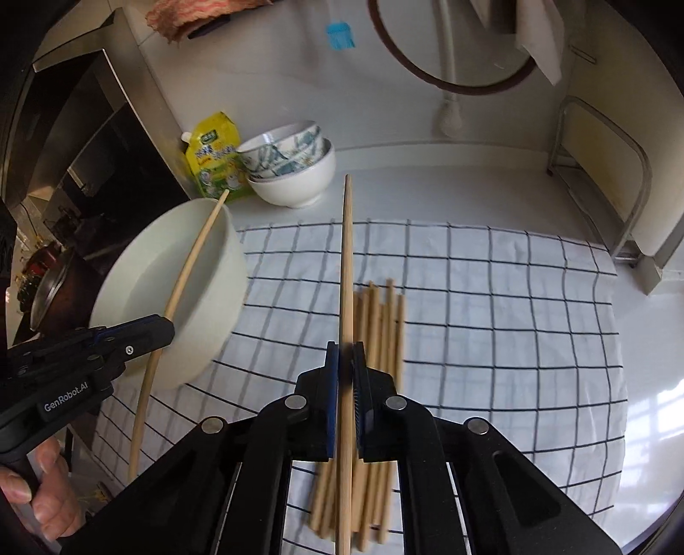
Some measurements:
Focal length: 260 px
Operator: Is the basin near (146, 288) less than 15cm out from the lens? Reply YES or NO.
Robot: NO
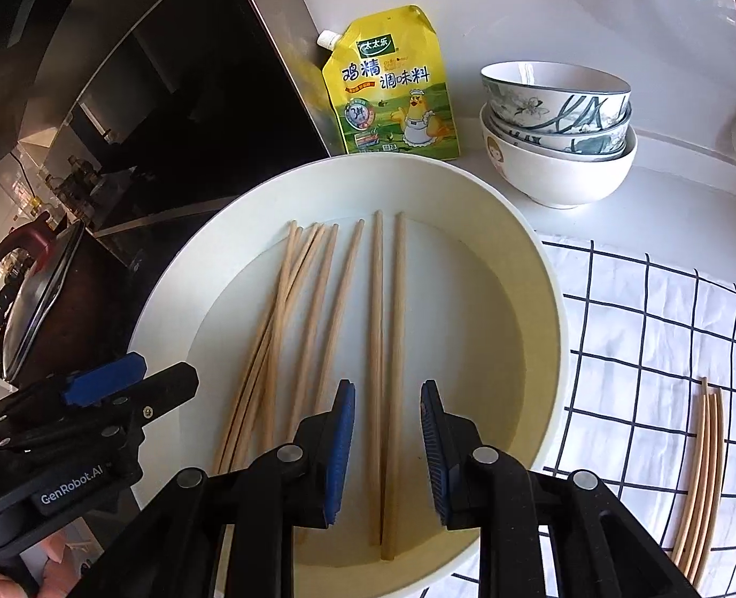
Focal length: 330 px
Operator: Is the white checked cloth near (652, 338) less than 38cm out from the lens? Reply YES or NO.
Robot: YES
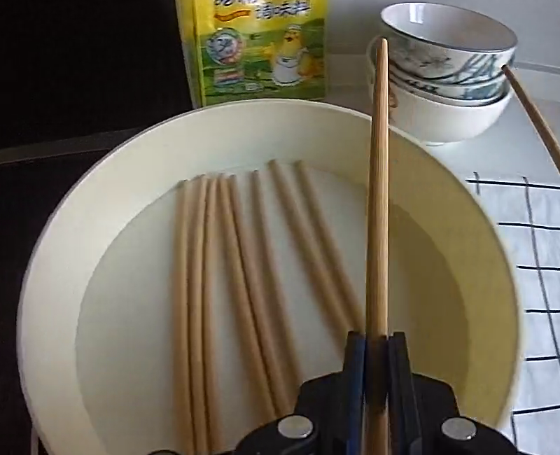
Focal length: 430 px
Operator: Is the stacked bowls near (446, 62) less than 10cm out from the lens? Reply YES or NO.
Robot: NO
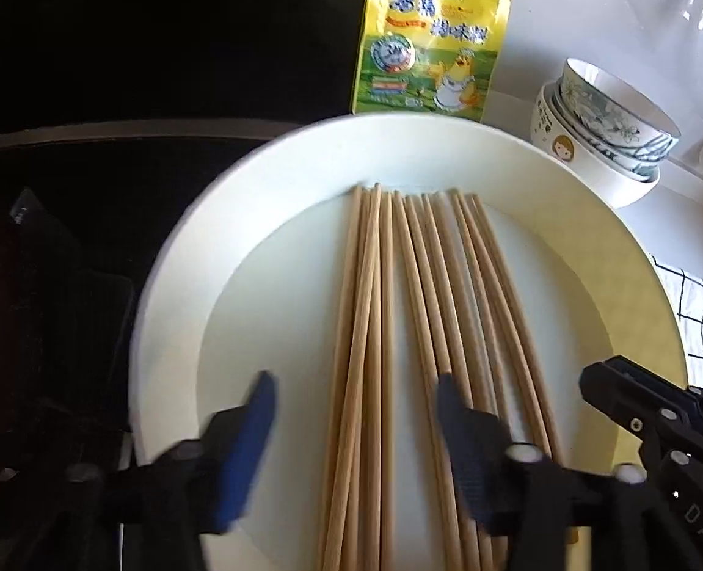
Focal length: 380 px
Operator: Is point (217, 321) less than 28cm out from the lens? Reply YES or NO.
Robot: YES
